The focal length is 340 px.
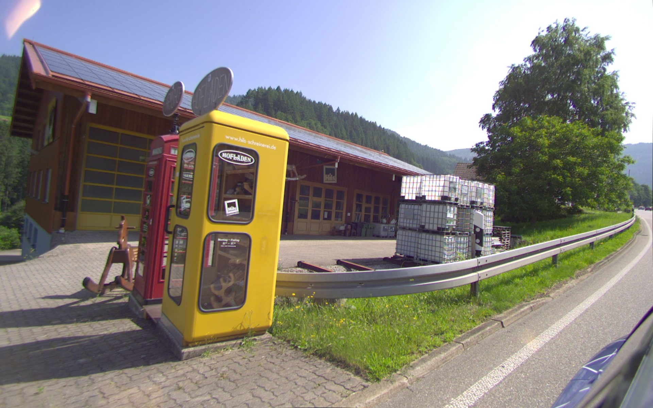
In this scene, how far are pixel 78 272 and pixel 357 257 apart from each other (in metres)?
10.1

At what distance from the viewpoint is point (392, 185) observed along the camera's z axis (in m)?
30.5

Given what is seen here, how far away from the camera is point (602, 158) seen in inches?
1029

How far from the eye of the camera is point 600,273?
740 centimetres

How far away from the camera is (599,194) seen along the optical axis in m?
24.8

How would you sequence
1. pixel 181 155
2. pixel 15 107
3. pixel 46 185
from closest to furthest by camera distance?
pixel 181 155 → pixel 46 185 → pixel 15 107

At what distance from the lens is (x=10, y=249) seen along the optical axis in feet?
99.8

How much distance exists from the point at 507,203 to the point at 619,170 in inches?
330

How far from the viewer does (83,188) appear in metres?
14.6

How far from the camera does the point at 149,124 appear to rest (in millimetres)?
15983

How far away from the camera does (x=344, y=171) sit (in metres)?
25.9

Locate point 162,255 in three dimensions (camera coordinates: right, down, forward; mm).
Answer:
(-2450, 822, 5176)

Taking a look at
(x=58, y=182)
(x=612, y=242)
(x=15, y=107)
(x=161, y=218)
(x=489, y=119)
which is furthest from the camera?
(x=489, y=119)

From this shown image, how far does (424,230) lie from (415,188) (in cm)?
184

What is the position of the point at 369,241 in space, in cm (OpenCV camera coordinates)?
(321, 269, 2276)

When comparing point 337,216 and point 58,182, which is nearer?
point 58,182

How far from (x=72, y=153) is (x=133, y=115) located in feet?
9.80

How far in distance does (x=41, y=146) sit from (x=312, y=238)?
16.1 meters

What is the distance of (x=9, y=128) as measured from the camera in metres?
23.3

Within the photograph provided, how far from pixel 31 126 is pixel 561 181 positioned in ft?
123

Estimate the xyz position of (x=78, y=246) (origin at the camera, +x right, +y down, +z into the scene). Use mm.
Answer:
(-8443, 1556, 11693)

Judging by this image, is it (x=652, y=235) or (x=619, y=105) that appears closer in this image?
(x=652, y=235)

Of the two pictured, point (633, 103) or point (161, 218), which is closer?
point (161, 218)
